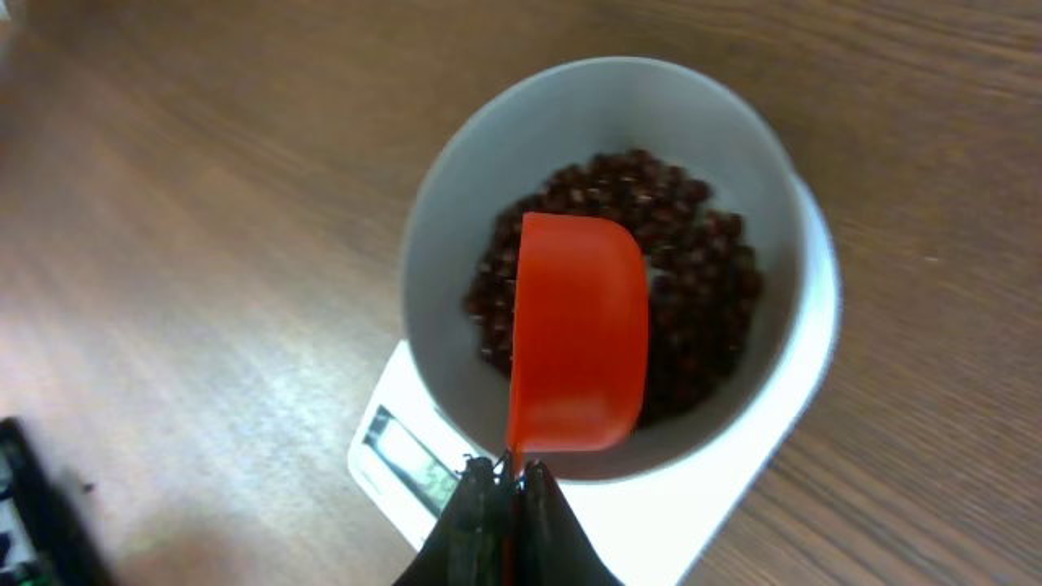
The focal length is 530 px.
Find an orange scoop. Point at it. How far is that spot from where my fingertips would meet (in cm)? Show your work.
Where the fingertips would meet: pixel (515, 486), depth ≈ 9.5 cm
Orange scoop: pixel (580, 306), depth ≈ 10.8 cm
Forward = object depth − fingertip depth = 10.8 − 9.5 = 1.3 cm
Right of the fingertips ≈ 1.3 cm
Down from the fingertips ≈ -3.2 cm
Straight-line distance = √(forward² + right² + down²) = √(1.3² + 1.3² + (-3.2)²) = 3.7 cm
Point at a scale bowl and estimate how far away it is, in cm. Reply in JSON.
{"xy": [609, 104], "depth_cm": 16.6}
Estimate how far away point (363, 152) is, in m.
0.316
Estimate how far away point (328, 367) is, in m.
0.305
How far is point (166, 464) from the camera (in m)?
0.367
